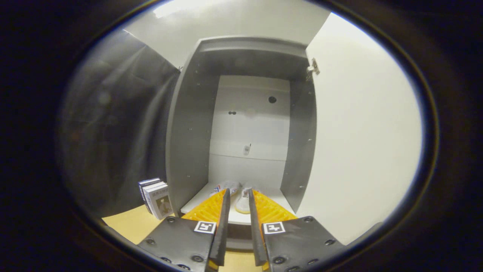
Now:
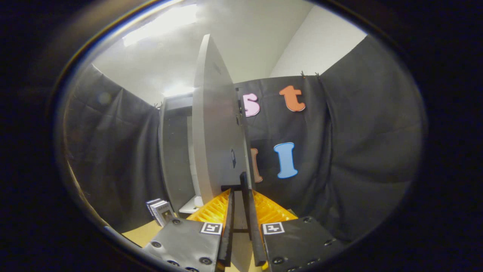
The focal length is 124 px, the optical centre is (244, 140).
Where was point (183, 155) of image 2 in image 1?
[207, 122]
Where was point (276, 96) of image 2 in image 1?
hidden
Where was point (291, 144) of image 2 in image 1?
hidden
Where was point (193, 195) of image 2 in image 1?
[205, 184]
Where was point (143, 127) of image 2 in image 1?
[160, 88]
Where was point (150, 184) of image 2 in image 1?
[152, 157]
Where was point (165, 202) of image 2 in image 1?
[164, 185]
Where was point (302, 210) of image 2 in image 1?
hidden
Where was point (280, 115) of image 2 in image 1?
hidden
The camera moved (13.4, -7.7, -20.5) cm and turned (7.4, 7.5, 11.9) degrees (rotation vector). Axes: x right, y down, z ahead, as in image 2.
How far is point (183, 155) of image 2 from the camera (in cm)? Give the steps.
Same point in image 1: (207, 122)
Lens distortion: too large to triangulate
Depth by eye: about 61.4 cm
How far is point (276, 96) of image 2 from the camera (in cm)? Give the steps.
Same point in image 1: hidden, so can't triangulate
Depth by eye: about 89.9 cm
